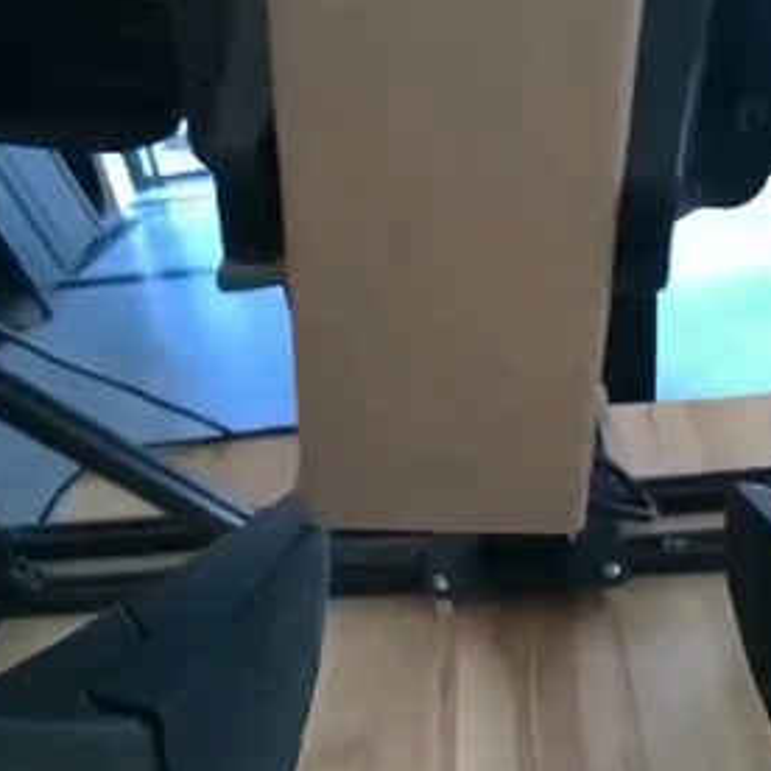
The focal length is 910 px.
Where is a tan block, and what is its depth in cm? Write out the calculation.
Pixel: (448, 196)
Opposite edges: (283, 203), (615, 203)
Apparent size = 615 − 283 = 332 px
True size ≈ 3.0 cm
Depth = focal length × true size ÷ apparent size = 910 × 3.0 ÷ 332 = 8.2 cm
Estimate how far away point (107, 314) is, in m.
2.959
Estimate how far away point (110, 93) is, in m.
0.151
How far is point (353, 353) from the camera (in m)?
0.088
